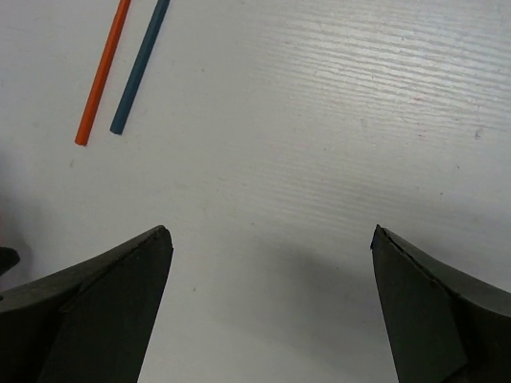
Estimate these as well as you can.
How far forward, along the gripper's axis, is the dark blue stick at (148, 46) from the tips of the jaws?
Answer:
168 millimeters.
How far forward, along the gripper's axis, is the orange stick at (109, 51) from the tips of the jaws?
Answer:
175 millimeters.
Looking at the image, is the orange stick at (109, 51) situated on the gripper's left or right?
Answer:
Left.
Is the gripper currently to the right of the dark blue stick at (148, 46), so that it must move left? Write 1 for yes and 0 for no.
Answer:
1
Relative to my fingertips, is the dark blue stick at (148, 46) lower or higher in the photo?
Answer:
Higher.
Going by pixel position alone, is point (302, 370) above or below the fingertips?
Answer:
Below.
